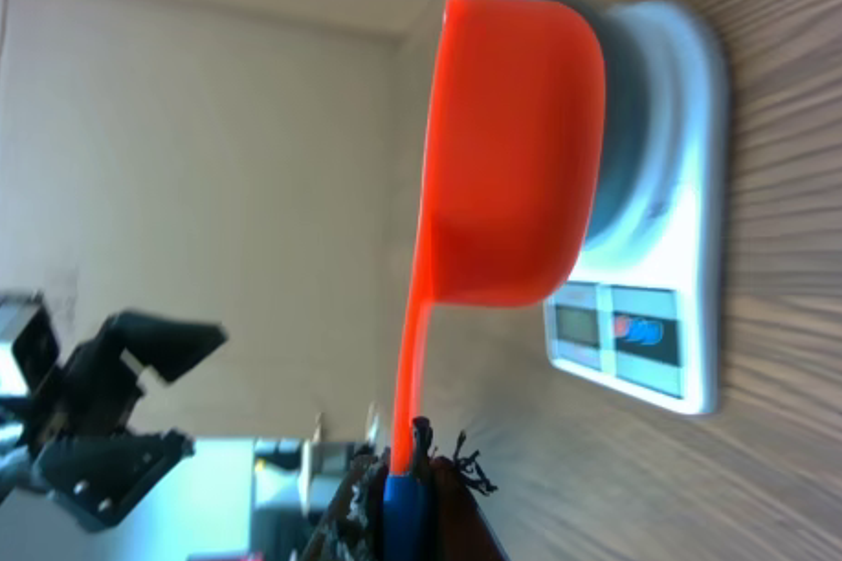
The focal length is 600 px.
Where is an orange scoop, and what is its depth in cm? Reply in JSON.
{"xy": [514, 164], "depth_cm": 9.5}
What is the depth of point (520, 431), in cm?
50.9
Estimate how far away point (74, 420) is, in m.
0.382
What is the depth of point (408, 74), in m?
1.004
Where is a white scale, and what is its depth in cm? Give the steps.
Location: (633, 310)
Edges: (629, 394), (644, 2)
Size in pixels = √((644 − 629)² + (394 − 2)²) = 392 px
Physical size ≈ 21.1 cm
Depth = focal length × physical size / size in pixels = 600 × 21.1 / 392 = 32.3 cm
